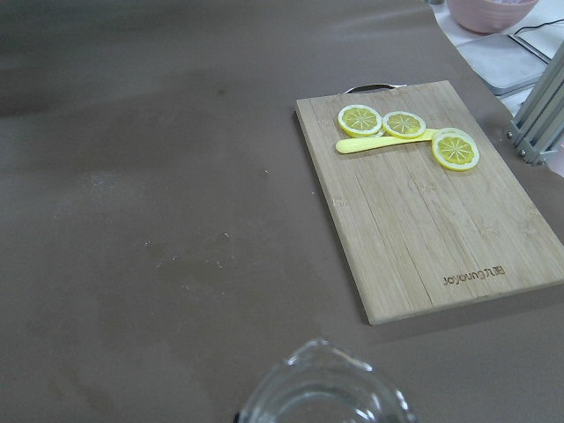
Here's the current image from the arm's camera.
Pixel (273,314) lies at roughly 16.4 inches from the camera.
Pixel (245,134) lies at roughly 22.1 inches from the camera.
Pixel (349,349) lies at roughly 15.7 inches from the camera.
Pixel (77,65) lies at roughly 25.0 inches from the camera.
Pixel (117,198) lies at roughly 19.4 inches from the camera.
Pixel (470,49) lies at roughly 32.1 inches from the camera.
